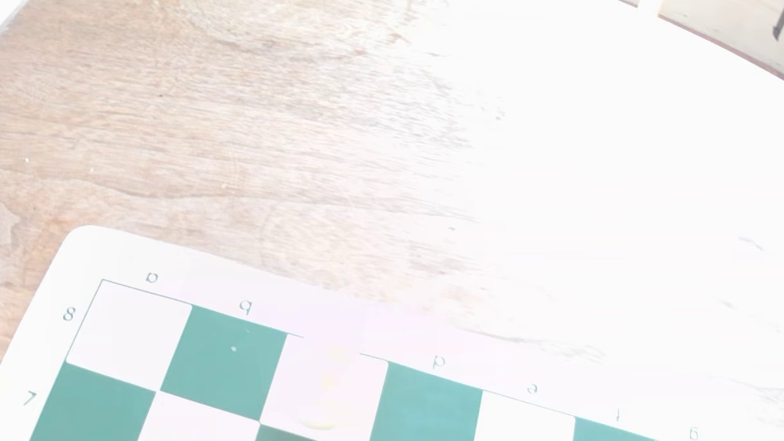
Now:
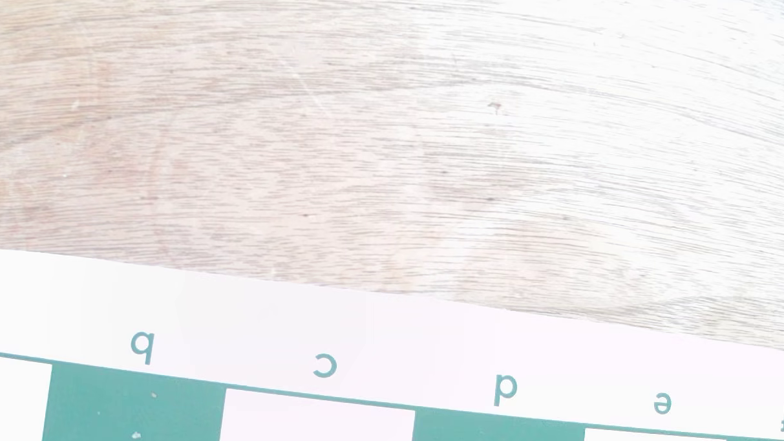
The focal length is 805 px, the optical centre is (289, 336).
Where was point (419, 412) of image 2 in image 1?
[390, 364]
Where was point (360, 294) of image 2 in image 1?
[366, 303]
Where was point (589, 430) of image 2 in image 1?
[486, 393]
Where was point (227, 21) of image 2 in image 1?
[314, 162]
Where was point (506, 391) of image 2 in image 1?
[439, 363]
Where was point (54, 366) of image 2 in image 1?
[193, 307]
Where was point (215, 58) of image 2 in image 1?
[306, 180]
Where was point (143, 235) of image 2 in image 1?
[254, 256]
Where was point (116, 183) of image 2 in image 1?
[243, 228]
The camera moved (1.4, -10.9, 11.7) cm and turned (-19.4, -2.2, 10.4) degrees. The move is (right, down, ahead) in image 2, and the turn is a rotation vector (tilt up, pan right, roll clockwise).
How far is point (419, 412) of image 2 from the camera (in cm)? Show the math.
Same point in image 1: (390, 364)
Lens distortion: small
With the camera's turn undone = (390, 364) rotated by (19.4, 2.2, -10.4) degrees = (405, 61)
Disparity in y = 61 - 412 = -351 px
Pixels from centre = 61 - 336 = -275 px
Depth = (focal length · move down - pixels from centre · move ahead) / disparity = (805 · (-10.9) - (-275) · 11.7) / (-351) = (-8774.5 - (-3217.5)) / (-351) = -5557 / (-351) = 15.8 cm
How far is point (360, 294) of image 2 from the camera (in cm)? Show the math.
Same point in image 1: (366, 303)
Lens distortion: small
With the camera's turn undone = (366, 303) rotated by (19.4, 2.2, -10.4) degrees = (371, -2)
Disparity in y = -2 - 294 = -296 px
Pixels from centre = -2 - 336 = -338 px
Depth = (focal length · move down - pixels from centre · move ahead) / disparity = (805 · (-10.9) - (-338) · 11.7) / (-296) = (-8774.5 - (-3954.6)) / (-296) = -4819.9 / (-296) = 16.3 cm
